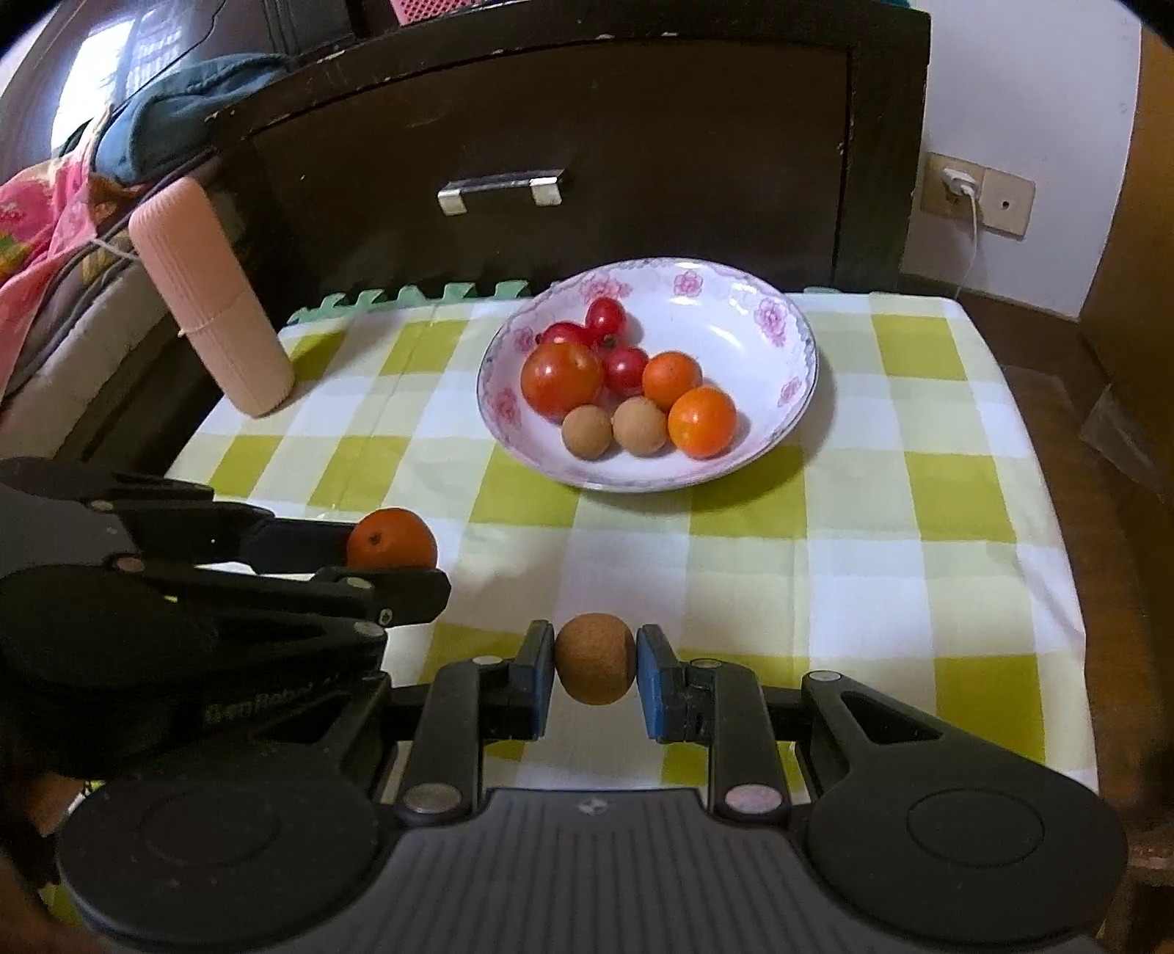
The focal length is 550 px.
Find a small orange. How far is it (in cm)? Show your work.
Position in the image: (703, 419)
Endpoints: (677, 448), (728, 397)
Size in the image = sqrt((728 - 677)**2 + (448 - 397)**2) = 72 px
Actual size ~ 3.5 cm
Distance = focal length * actual size / size in the image = 550 * 3.5 / 72 = 26.7 cm
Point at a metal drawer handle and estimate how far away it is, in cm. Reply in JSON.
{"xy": [544, 183], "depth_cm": 31.5}
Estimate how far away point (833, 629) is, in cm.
21.5
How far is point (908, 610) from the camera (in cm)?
21.1
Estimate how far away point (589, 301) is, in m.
0.339
